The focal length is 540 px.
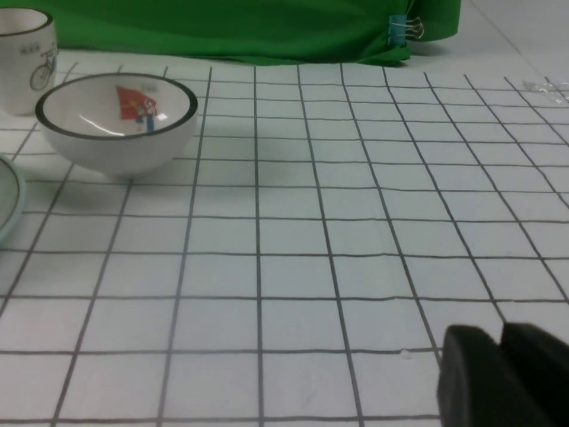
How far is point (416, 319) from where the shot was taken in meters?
0.330

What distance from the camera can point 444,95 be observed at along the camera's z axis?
2.033ft

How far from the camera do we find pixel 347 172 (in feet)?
1.518

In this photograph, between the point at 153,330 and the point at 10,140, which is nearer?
the point at 153,330

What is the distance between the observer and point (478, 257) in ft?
1.263

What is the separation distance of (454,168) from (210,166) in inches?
8.59

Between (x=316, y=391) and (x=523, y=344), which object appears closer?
(x=523, y=344)

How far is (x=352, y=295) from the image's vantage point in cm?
34.1

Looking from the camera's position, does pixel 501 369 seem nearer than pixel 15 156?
Yes

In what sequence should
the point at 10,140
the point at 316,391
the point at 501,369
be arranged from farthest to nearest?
the point at 10,140
the point at 316,391
the point at 501,369

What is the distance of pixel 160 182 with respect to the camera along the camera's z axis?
423 millimetres

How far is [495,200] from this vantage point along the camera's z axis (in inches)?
17.68

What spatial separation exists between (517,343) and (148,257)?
0.893 feet

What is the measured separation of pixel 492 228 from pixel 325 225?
0.434 feet

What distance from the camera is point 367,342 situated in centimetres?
31.1

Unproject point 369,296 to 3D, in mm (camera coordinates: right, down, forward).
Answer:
(54, 53, 342)

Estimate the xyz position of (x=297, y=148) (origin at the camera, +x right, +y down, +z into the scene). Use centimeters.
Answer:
(1.2, -5.9, 48.9)

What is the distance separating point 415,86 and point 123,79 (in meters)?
0.344

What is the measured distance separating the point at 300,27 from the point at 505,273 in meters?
0.412

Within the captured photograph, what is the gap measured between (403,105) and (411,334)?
0.332m

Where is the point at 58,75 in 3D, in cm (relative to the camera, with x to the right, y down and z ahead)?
(-25.2, -15.5, 60.5)

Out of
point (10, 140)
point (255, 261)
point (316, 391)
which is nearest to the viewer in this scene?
point (316, 391)

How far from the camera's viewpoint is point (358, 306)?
33.4 centimetres
